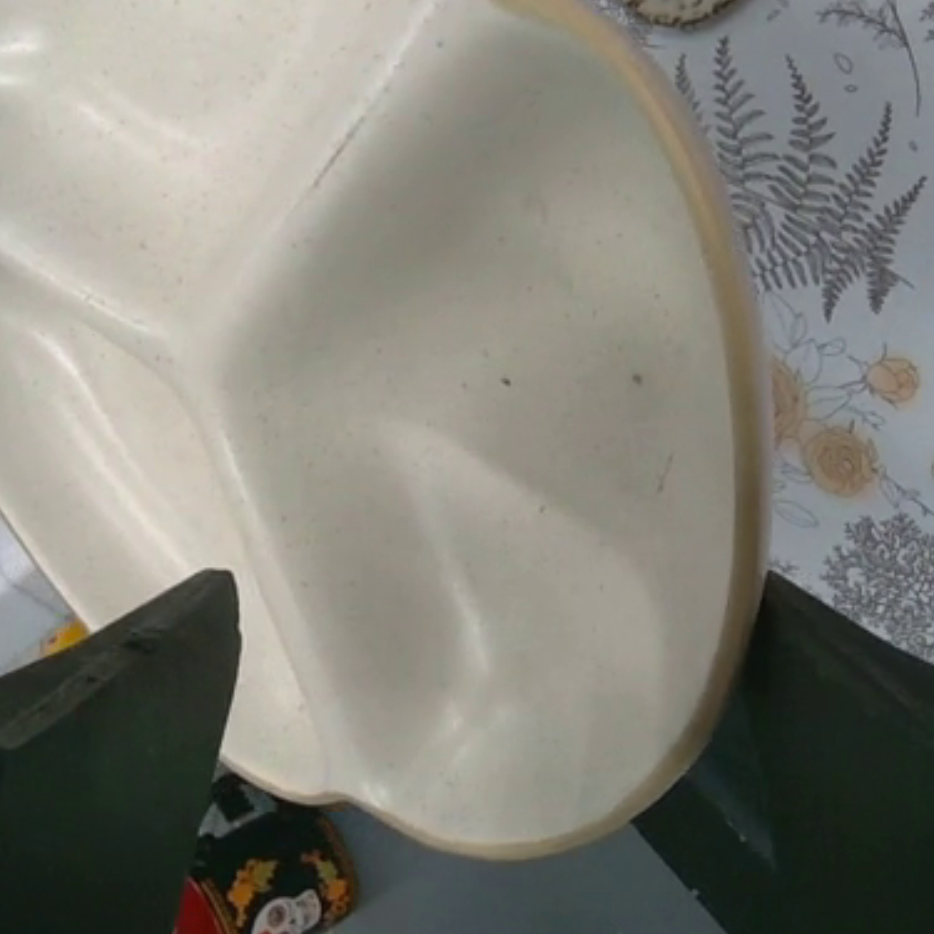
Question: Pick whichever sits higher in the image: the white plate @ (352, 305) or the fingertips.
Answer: the white plate @ (352, 305)

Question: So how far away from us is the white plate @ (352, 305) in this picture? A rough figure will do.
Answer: 0.16 metres

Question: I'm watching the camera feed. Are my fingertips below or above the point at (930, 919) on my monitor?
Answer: above

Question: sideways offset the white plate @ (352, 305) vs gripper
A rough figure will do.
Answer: 0.02 metres left

